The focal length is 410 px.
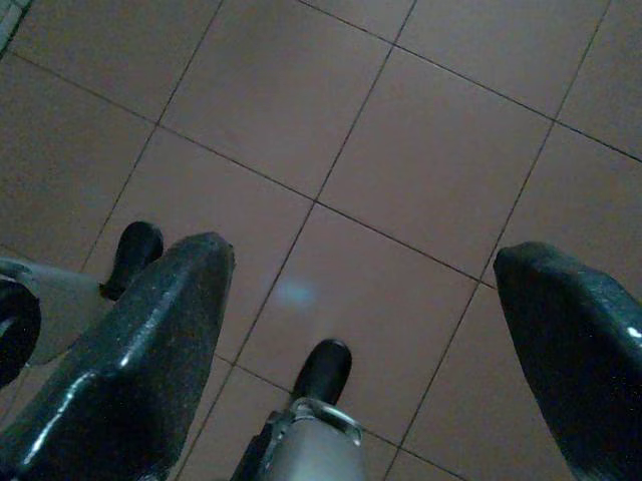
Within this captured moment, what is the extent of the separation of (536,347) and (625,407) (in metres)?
0.022

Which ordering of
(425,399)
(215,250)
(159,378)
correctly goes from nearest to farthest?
(159,378) < (215,250) < (425,399)

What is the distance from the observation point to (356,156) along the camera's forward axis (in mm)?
689

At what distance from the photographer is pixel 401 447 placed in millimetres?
657

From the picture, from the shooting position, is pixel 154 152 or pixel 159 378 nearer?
pixel 159 378

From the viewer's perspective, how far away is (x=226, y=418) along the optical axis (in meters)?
0.661

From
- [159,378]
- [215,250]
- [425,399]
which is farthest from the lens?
[425,399]

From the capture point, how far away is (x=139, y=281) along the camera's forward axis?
0.072 m

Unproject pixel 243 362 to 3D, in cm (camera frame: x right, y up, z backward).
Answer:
(-12.7, -20.7, -66.3)

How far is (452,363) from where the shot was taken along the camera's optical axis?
2.183ft

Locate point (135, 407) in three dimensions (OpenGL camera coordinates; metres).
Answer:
(-0.027, -0.025, -0.059)

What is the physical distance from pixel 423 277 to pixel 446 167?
18.9 cm

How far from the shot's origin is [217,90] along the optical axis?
692 millimetres

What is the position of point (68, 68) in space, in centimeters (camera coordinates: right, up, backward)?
(-42.7, 28.3, -68.7)

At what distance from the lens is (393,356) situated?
0.665 metres

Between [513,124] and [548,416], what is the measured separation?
713mm

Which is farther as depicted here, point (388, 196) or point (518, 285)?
point (388, 196)

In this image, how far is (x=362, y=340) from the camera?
2.192ft

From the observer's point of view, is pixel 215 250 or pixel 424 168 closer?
pixel 215 250

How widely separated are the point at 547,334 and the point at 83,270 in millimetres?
729

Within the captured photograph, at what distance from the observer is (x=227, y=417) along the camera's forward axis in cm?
66.1

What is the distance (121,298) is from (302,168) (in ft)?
2.065

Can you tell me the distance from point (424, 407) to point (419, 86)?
1.762 feet
